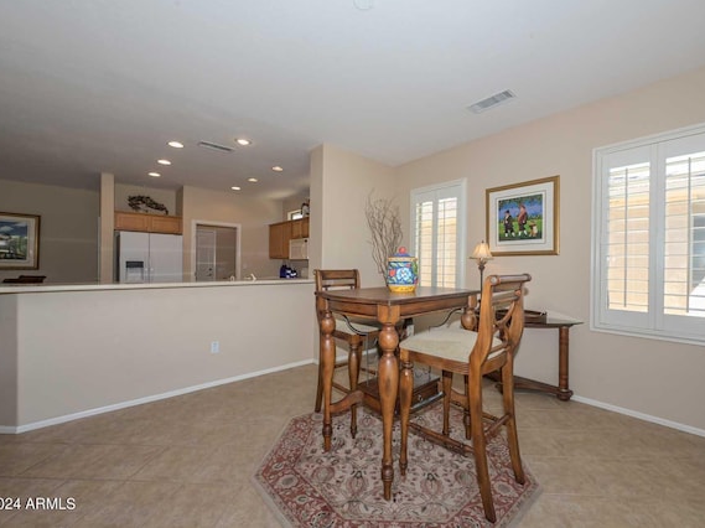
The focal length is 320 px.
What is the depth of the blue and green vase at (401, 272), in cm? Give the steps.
Edge pixels: (401, 246), (401, 293)
Real size ≈ 28.9 cm
Apparent size = 293 - 246 = 47 px
Distance from the camera = focal length × real size / apparent size = 320 × 28.9 / 47 = 196.8 cm
